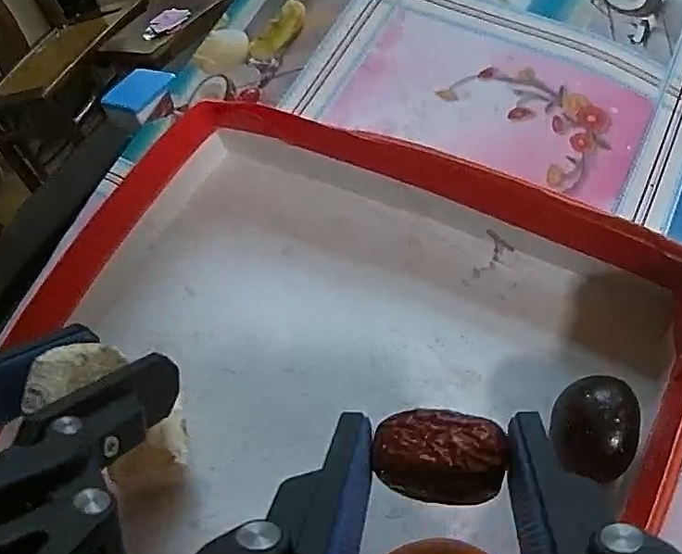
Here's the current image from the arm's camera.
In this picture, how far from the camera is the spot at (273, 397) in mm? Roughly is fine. 168 mm
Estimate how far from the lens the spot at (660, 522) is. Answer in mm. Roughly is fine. 100 mm
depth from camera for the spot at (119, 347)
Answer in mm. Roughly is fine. 192 mm
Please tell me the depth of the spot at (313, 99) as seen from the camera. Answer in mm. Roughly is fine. 233 mm
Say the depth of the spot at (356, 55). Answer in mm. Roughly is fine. 235 mm
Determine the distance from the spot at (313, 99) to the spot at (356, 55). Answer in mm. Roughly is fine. 28 mm
